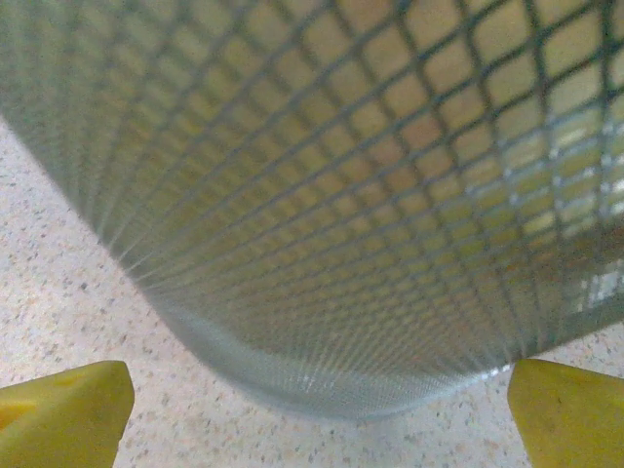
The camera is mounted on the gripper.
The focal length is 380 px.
farther object (point <519, 250> | point <474, 407>): point <474, 407>
lens-to-point <592, 362> distance (inches): 8.6
spatial distance point <500, 449> to point <145, 360> (inches): 7.3
real distance point <168, 425> to point <474, 407> (inches): 6.1
camera range to point <145, 360> (inches): 7.7
point <500, 449> z-depth (inches): 7.4
depth to point <168, 425> (inches): 7.1
